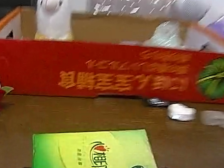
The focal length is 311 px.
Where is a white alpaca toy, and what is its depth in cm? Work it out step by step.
Location: (53, 12)
Opposite edges: (36, 12), (71, 13)
Span in the image = √((71 - 36)² + (13 - 12)²) = 35 px
True span ≈ 5.1 cm
Depth = focal length × true span / span in the image = 311 × 5.1 / 35 = 45.3 cm
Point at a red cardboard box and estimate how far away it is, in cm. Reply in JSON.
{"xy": [115, 75], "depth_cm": 35.5}
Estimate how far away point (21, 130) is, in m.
0.291
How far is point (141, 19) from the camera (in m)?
0.548
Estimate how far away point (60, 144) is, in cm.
14.9
